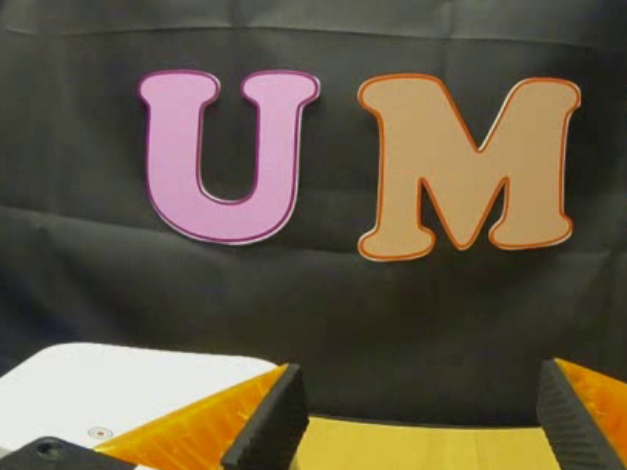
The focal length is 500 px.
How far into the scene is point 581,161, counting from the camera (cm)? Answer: About 61.5 cm
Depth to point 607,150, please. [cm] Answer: About 60.2 cm
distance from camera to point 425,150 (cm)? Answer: About 65.7 cm
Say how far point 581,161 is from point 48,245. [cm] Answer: About 89.1 cm
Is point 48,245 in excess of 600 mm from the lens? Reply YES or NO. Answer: YES
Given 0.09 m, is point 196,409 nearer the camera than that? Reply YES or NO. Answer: NO
